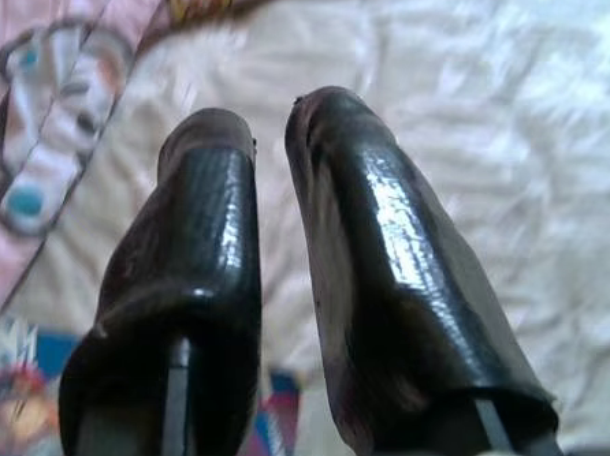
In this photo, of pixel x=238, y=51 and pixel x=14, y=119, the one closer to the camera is pixel x=14, y=119.
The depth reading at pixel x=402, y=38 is fifty-six centimetres.
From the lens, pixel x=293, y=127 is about ten centimetres away.
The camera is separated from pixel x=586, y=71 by fifty-five centimetres.
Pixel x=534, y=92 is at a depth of fifty-three centimetres.
